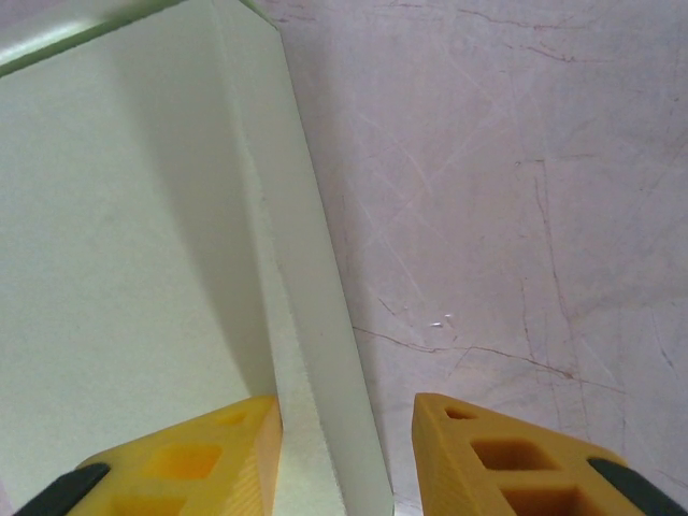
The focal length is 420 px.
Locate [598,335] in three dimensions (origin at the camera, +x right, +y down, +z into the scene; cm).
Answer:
(6.8, 2.0, 11.0)

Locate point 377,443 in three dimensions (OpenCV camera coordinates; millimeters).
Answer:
(12, 58, 133)

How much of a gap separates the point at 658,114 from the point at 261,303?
0.100 m

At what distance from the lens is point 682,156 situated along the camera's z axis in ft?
0.319

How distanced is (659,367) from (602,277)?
0.091 feet

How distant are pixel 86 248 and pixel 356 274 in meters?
0.069

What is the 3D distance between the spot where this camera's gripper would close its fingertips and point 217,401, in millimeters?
30

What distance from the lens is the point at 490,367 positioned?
0.120 meters

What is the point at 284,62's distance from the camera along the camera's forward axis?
0.114 metres

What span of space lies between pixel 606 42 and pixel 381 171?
0.060 metres

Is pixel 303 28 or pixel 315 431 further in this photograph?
pixel 303 28

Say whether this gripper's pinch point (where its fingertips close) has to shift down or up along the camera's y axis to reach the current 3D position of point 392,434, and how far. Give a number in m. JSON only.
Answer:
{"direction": "down", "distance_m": 0.020}

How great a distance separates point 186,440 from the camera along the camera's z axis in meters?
0.071

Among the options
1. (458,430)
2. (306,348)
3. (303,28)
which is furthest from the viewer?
(303,28)

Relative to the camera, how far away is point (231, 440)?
0.071 metres

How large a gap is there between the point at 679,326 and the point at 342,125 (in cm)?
10.1

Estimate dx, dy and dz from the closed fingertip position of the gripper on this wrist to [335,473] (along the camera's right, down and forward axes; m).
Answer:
(-0.002, 0.013, 0.001)

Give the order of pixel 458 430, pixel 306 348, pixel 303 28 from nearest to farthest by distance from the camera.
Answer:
pixel 458 430 < pixel 306 348 < pixel 303 28

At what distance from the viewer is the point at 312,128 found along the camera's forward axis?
11.8 centimetres

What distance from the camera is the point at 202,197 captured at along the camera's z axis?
0.285ft

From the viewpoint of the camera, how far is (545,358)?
115 millimetres

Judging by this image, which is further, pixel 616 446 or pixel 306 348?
pixel 616 446

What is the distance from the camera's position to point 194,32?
8.0 cm

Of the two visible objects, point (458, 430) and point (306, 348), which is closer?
point (458, 430)

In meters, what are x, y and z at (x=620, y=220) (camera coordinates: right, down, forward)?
(0.070, -0.010, 0.103)

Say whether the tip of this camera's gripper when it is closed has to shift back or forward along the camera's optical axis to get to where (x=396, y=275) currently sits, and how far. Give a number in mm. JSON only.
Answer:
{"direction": "forward", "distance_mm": 28}
